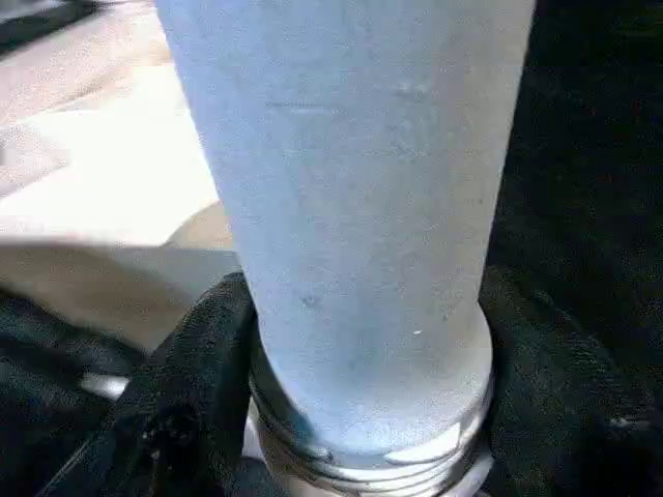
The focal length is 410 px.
In camera coordinates, the surface at 396,456 has a depth of 0.077 m.
From where the picture was taken, the surface at 425,470 is about 0.078 m away.
As the crow flies, the surface at 425,470 to the surface at 396,456 is 0.007 m.
